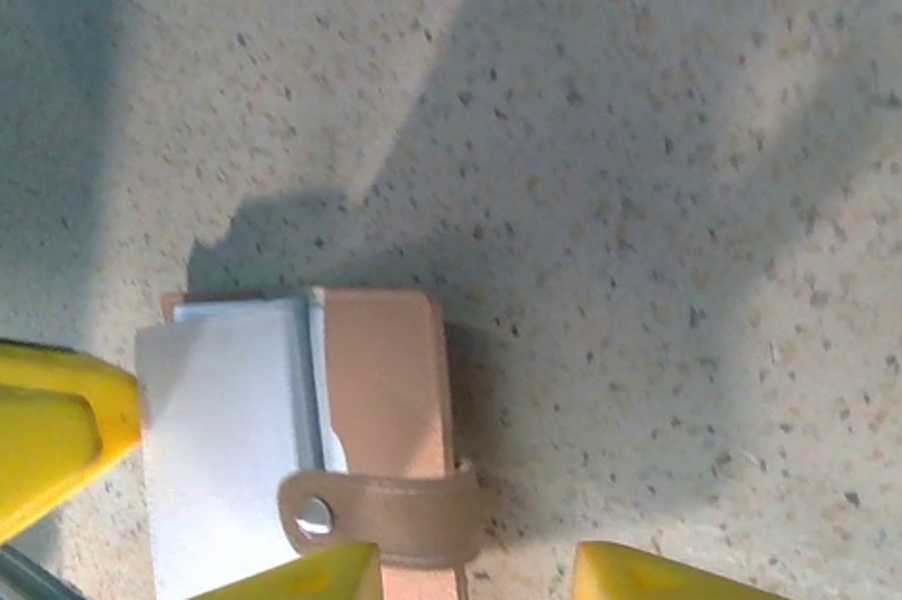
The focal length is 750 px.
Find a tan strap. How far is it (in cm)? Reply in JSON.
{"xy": [427, 522], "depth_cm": 16.5}
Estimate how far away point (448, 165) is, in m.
0.199
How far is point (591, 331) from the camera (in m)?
0.179
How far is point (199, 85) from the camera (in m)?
0.264
